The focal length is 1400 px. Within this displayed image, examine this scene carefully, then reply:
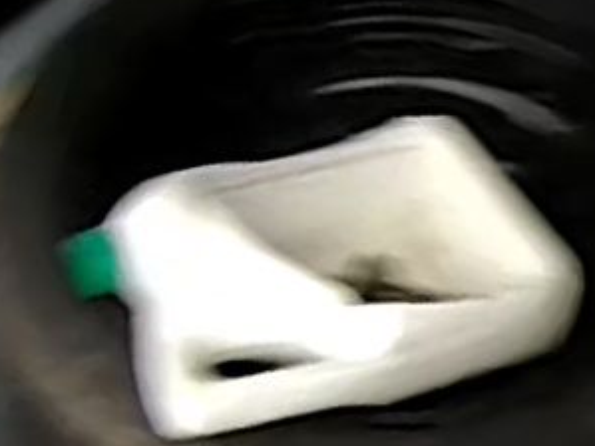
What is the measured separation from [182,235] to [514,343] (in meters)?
0.24

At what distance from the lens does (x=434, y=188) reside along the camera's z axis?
1078 mm

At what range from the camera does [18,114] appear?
1.15 m

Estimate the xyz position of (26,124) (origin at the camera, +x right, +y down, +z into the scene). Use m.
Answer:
(-0.222, -0.081, 1.154)

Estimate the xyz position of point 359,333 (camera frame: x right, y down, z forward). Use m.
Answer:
(0.041, 0.073, 0.928)

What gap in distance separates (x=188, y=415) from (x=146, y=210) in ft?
0.48

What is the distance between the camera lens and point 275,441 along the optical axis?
3.071ft

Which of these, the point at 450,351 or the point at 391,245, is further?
the point at 391,245

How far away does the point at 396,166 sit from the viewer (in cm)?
106.7

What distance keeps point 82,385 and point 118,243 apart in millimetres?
106

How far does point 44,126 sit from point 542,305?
447 mm

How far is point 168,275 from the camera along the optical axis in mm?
941

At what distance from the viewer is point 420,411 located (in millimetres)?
982

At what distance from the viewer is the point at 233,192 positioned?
1012mm

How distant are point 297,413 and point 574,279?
0.22 meters

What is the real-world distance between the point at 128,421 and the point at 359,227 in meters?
0.25

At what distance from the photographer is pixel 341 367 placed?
36.39 inches

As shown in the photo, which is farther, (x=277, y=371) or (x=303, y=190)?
(x=303, y=190)

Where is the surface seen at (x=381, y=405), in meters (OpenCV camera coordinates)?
(0.057, 0.125, 0.960)

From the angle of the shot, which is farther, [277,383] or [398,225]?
[398,225]

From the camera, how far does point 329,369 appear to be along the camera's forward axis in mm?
925
